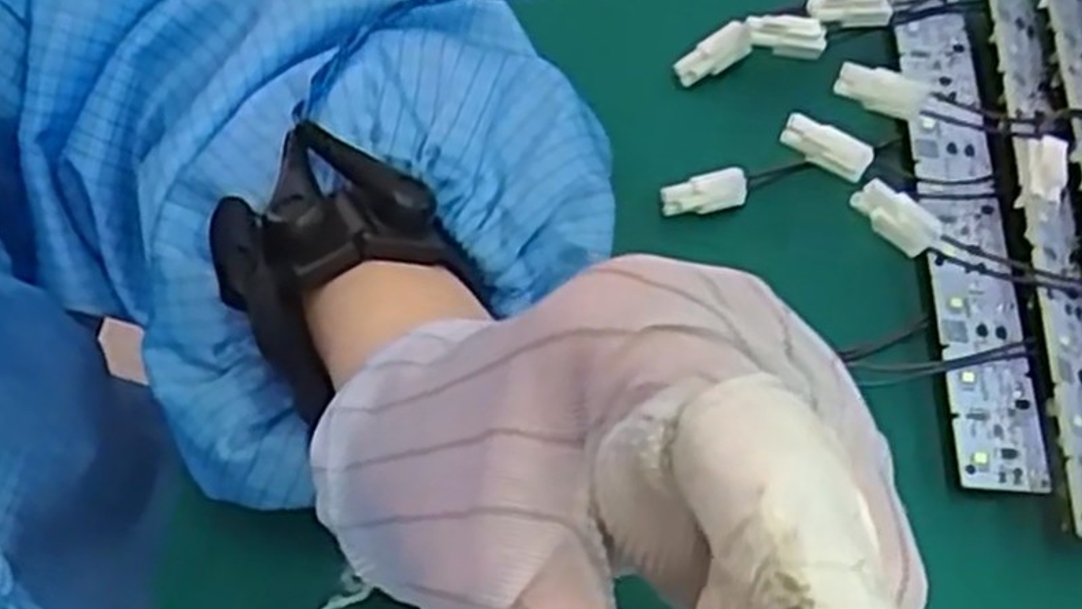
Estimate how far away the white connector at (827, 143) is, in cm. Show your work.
Endpoints: (784, 125), (869, 167)
True span ≈ 2.6 cm
Span in pixels = √((869 - 784)² + (167 - 125)²) = 95 px
Focal length ≈ 1080 px
Depth = focal length × true span / span in pixels = 1080 × 2.6 / 95 = 29.6 cm
